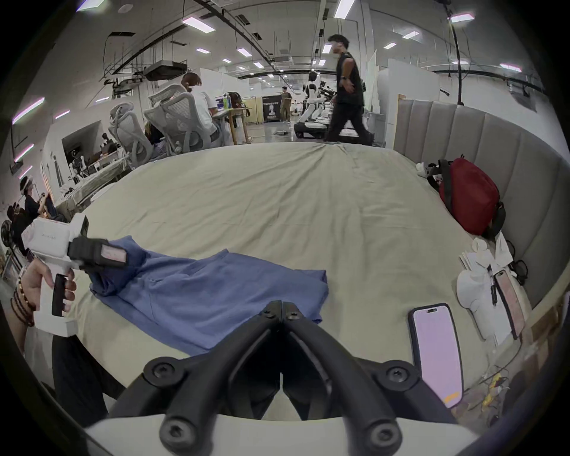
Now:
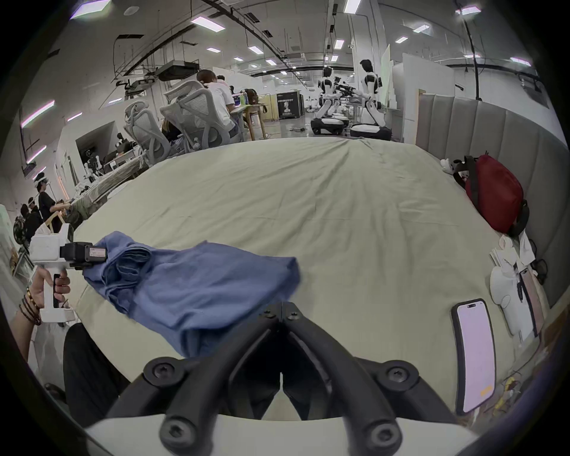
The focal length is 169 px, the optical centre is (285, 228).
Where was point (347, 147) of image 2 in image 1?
[322, 152]
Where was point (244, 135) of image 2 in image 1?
[226, 138]
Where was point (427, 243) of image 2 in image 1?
[388, 248]
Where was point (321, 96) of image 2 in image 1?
[306, 100]
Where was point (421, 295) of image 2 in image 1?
[375, 299]
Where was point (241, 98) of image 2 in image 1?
[224, 102]
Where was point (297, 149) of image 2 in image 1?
[272, 155]
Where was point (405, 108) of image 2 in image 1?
[387, 113]
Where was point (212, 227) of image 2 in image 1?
[183, 232]
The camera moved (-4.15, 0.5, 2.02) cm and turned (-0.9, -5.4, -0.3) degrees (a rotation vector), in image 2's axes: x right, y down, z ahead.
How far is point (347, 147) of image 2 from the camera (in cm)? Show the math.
In image 1: (322, 152)
Lens distortion: too large to triangulate
Estimated depth ≈ 67.5 cm
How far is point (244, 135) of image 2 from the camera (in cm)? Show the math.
In image 1: (226, 138)
Lens distortion: too large to triangulate
Estimated depth ≈ 146.2 cm
